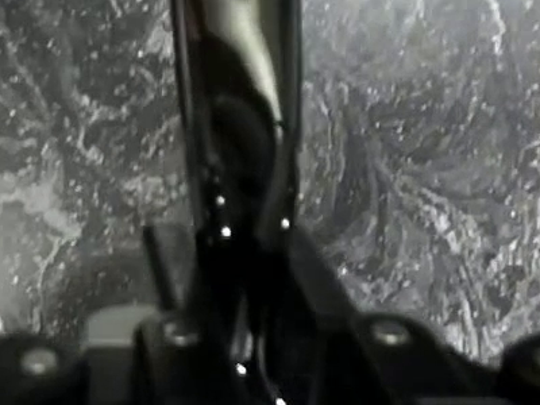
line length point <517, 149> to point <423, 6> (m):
0.076
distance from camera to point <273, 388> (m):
0.158
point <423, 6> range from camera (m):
0.372
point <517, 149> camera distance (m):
0.414
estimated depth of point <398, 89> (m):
0.388
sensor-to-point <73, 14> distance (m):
0.339
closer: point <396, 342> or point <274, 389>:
point <396, 342>
